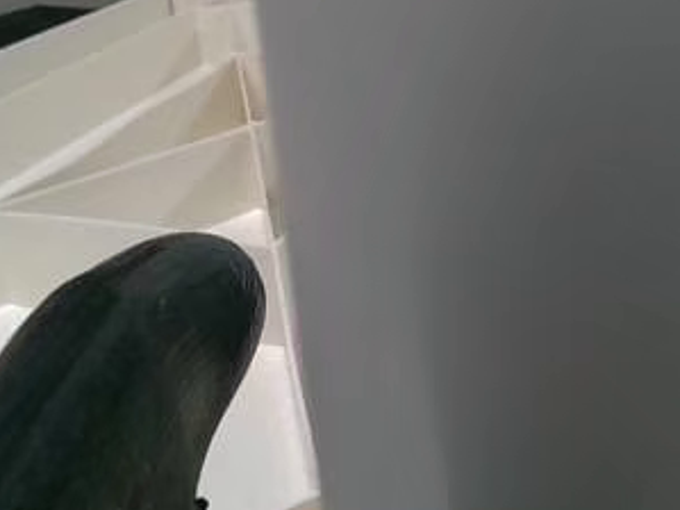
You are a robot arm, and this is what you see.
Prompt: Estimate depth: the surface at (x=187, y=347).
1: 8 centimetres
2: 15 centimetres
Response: 1

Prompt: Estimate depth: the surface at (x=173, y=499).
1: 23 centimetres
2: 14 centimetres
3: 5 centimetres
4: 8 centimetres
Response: 4

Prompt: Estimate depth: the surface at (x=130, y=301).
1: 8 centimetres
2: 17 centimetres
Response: 1

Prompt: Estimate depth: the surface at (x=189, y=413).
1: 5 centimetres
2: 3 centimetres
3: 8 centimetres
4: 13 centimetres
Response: 3

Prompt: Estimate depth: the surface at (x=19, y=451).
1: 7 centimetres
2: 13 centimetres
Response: 1

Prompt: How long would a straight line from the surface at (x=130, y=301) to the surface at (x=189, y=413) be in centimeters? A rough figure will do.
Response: 1 centimetre

